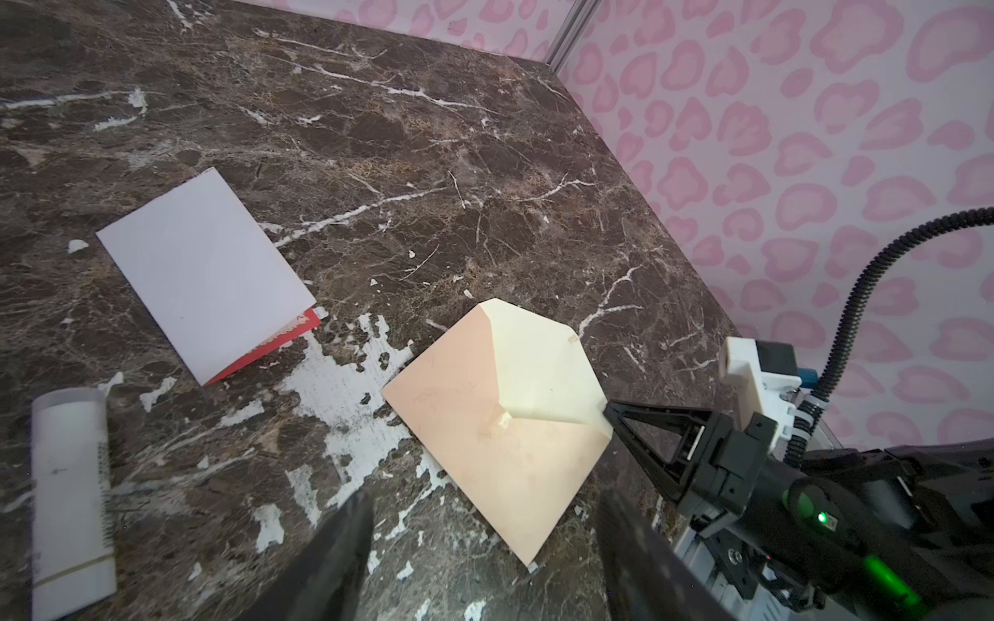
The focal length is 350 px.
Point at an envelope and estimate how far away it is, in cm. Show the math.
Position in the image: (498, 397)
Endpoints: (448, 330), (580, 485)
Apparent span = sqrt((580 - 448)**2 + (485 - 330)**2) = 204 px
Physical span ~ 16.0 cm
Depth = focal length * physical span / apparent span = 350 * 16.0 / 204 = 27.5 cm
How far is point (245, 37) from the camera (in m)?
0.378
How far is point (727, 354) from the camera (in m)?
0.292
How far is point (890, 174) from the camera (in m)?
0.478
